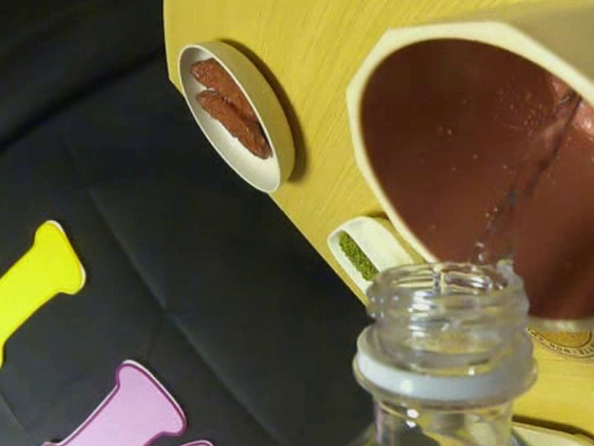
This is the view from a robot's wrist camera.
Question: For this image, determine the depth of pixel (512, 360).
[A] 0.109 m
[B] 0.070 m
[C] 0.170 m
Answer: [B] 0.070 m

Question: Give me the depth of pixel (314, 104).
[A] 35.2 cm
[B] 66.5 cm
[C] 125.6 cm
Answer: [A] 35.2 cm

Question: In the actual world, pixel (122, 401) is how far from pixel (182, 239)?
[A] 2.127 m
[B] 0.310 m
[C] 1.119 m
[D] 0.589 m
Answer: [B] 0.310 m

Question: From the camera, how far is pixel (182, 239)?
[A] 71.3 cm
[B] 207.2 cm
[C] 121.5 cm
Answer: [A] 71.3 cm

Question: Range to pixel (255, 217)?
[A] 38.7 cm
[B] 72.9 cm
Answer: [B] 72.9 cm

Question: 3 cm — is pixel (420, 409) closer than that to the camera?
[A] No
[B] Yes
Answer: [A] No

